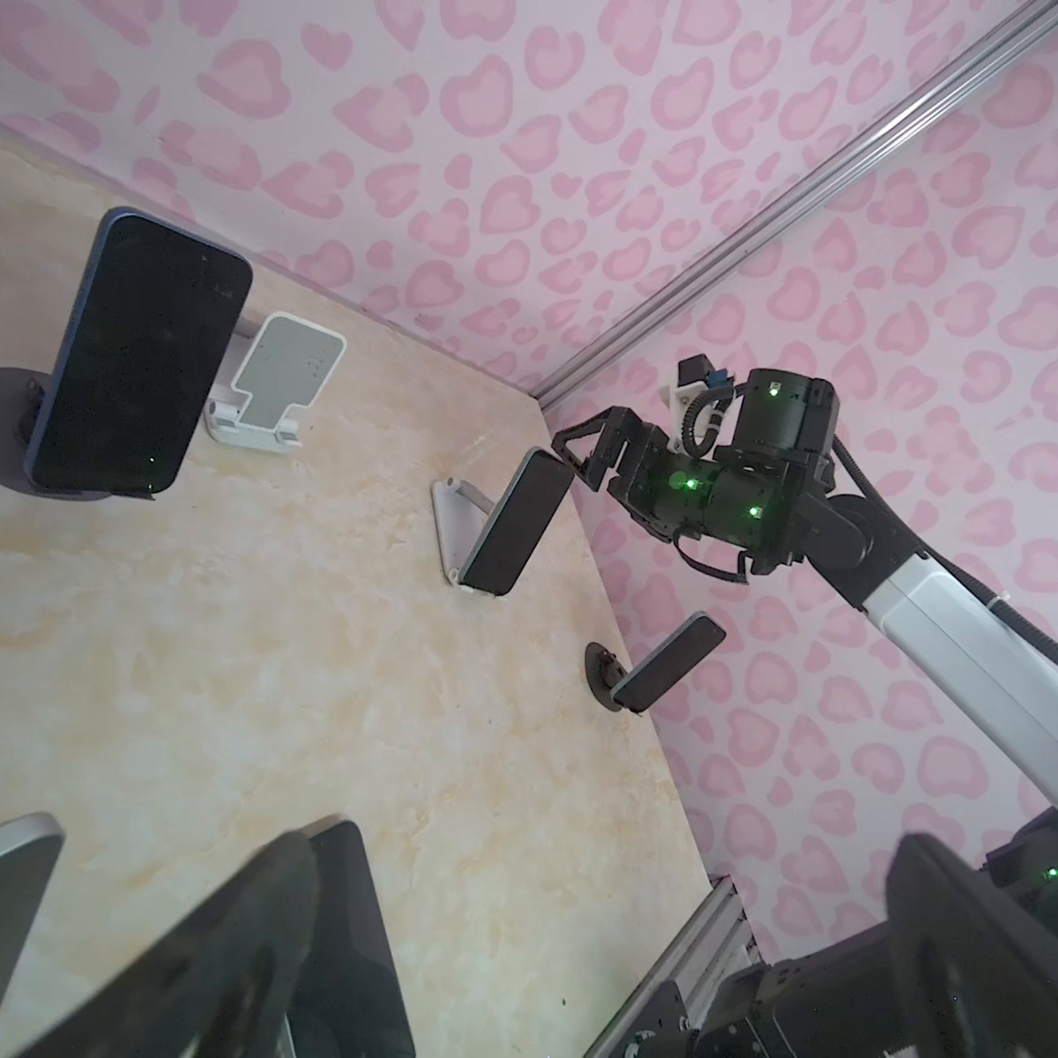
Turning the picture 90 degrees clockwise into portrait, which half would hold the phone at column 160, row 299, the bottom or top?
top
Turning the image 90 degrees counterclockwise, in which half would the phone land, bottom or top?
bottom
